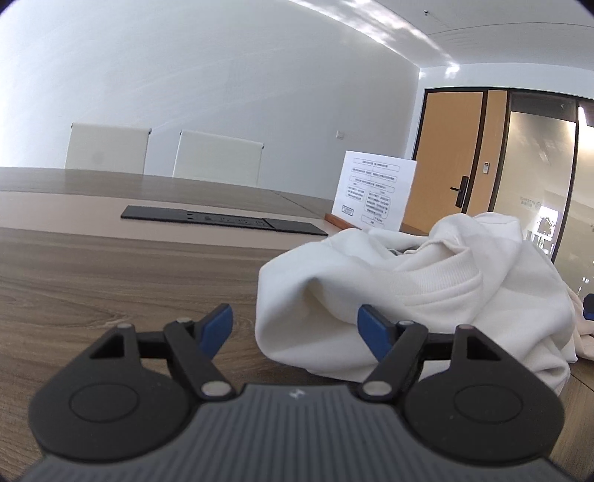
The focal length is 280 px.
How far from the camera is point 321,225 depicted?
709 millimetres

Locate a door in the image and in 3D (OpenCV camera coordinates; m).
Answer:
(449, 156), at (1.693, -0.955, 2.622)

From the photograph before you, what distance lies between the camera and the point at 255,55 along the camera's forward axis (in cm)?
212.3

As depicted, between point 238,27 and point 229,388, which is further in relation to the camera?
point 238,27

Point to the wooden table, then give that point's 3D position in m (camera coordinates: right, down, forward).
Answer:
[111, 274], at (-0.191, 0.033, 0.243)

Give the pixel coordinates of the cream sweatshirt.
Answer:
(420, 289)

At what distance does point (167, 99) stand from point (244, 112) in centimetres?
70.9

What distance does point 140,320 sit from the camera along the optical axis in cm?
19.5

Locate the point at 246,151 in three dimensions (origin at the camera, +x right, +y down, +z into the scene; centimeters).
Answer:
(-23.1, -42.8, 124.6)

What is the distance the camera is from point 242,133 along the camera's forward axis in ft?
7.69

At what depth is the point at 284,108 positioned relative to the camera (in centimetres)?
241.8

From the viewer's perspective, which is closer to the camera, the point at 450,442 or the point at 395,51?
the point at 450,442

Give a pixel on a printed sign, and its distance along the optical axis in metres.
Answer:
(375, 191), 0.639 metres

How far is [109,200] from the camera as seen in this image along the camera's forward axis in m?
0.50

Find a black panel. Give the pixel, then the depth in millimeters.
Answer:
[223,221], 527 millimeters

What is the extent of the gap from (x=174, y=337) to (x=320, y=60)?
2.98m

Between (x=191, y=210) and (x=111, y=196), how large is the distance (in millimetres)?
212

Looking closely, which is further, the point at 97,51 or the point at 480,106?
the point at 480,106

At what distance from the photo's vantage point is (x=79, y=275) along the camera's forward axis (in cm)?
22.0

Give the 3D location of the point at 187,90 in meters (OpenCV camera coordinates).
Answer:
(-0.928, -1.312, 2.010)

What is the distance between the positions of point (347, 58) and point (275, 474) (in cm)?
322.1

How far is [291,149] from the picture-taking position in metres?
2.58
